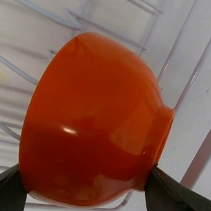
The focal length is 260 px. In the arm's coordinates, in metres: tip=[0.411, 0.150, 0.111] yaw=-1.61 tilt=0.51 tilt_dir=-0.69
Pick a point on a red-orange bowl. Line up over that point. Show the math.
Red-orange bowl: pixel (89, 123)
Going straight down, the gripper lands at: (85, 169)
Error right in the picture ≈ -0.002 m
Error up in the picture ≈ 0.038 m
Picture right, in the arm's axes = (cos(yaw), sin(yaw)) = (cos(-1.61), sin(-1.61)) = (-0.039, -0.999)
Picture up, in the arm's axes = (-sin(yaw), cos(yaw)) = (0.999, -0.039)
Move = error right × picture right + error up × picture up = -0.002 × (-0.039, -0.999) + 0.038 × (0.999, -0.039) = (0.038, 0.001) m
New position = tip + move = (0.411, 0.150) + (0.038, 0.001) = (0.449, 0.151) m
Length of the move = √(0.038² + 0.001²) = 0.038 m
Lined up to begin with (within 0.02 m)? 0.038 ≥ 0.02, so no
